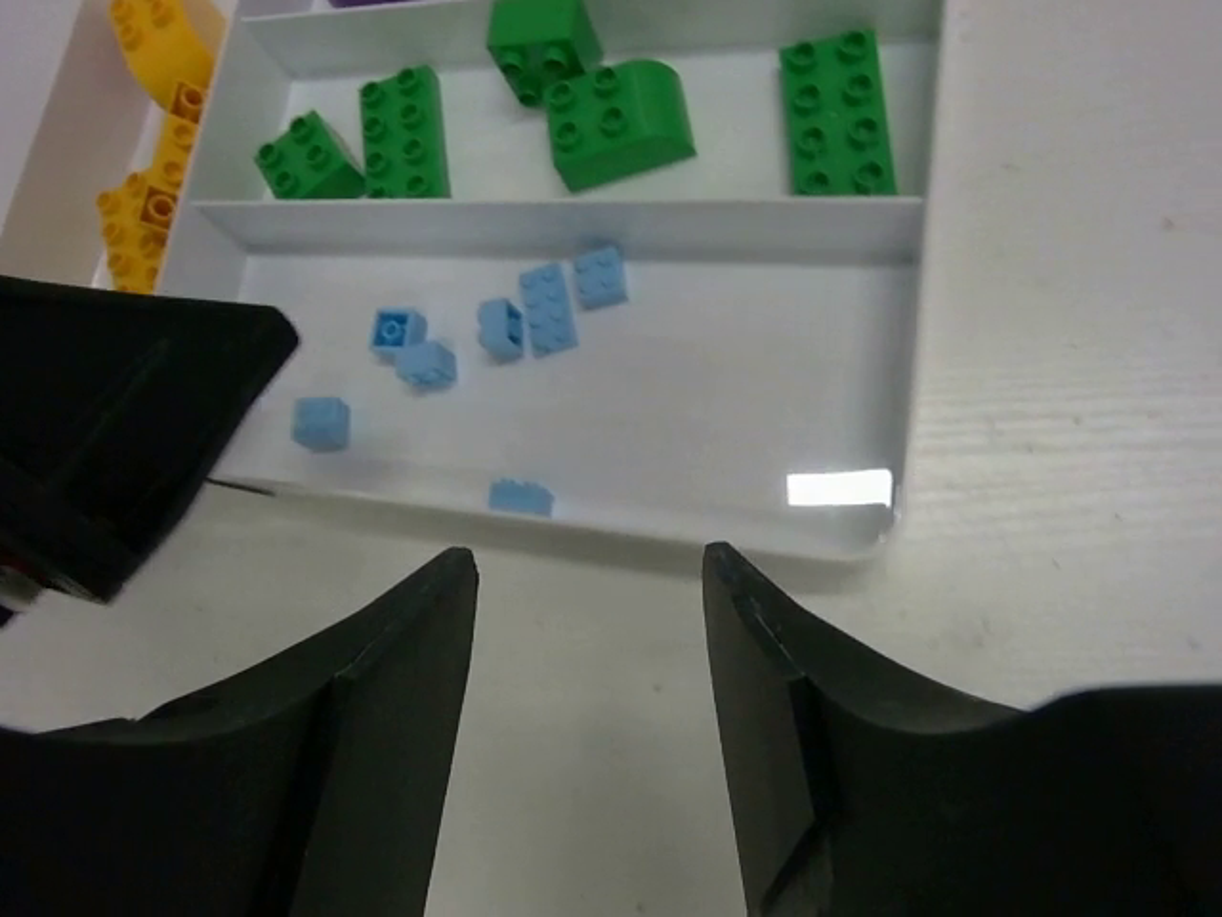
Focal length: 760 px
[request] Stitching this image onto the left end of a panorama, would the small studded plastic brick near (401, 329) sit nearer the stitch line than the far edge?
A: yes
B: no
[reply] B
[request] In a left-right mirrored copy of the photo, which side of the pale blue four-stud brick near (600, 268) is the small studded plastic brick near (401, 329) on, left or right?
A: left
B: right
[reply] B
